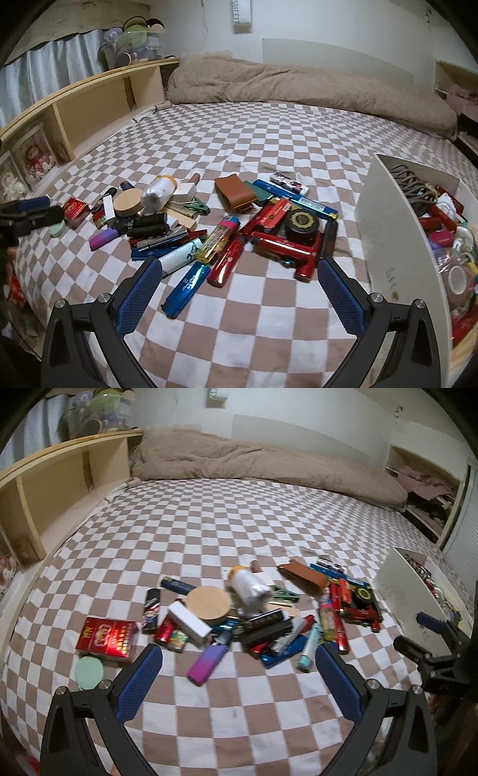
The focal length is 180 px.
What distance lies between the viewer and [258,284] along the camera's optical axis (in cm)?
20.5

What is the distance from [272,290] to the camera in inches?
7.80

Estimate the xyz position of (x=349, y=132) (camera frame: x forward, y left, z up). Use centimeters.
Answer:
(54.4, -39.0, 26.3)

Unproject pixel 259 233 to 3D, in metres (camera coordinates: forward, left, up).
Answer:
(0.246, -0.025, -0.037)

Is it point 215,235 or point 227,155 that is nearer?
point 215,235

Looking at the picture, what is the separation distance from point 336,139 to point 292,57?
0.830 metres

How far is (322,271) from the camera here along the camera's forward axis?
10.2 cm

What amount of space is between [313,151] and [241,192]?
0.268 meters

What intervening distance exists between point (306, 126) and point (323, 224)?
447 mm

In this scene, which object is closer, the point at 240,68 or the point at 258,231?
the point at 258,231

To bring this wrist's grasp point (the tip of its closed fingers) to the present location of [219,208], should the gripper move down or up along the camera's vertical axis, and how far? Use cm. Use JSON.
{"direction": "up", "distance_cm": 3.2}

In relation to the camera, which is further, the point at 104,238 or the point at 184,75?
the point at 184,75

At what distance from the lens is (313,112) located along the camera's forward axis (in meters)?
0.718

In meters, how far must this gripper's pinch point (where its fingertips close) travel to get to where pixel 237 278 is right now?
0.100

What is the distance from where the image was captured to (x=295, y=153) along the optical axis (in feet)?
1.431

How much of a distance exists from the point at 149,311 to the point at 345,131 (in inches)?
28.78

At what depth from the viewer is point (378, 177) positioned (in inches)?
7.64

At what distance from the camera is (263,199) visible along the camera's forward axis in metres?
0.308

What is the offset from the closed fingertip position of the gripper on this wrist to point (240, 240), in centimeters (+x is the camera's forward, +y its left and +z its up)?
(12.3, 0.1, -1.1)

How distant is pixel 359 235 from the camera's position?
0.794 feet

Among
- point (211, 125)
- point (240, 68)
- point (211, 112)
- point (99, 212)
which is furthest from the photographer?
point (240, 68)

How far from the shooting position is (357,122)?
2.093 ft

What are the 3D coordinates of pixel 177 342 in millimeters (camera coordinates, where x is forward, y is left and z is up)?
(148, 68, -146)

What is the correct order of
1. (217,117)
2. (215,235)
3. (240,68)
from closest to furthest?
(215,235), (217,117), (240,68)

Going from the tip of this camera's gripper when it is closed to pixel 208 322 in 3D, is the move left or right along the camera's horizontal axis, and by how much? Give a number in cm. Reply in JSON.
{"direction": "left", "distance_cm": 3.6}

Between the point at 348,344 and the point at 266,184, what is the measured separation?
289 mm

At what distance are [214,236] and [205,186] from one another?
0.149m
